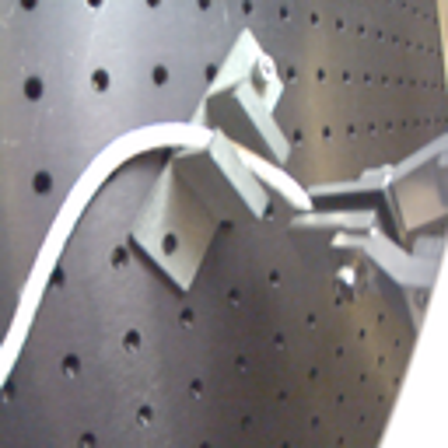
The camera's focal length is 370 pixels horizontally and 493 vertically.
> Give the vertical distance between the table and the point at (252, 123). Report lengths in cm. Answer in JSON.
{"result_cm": 2.7}
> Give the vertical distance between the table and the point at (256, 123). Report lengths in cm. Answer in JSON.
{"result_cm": 2.8}
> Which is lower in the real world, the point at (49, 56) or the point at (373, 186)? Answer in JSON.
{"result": "point at (49, 56)"}
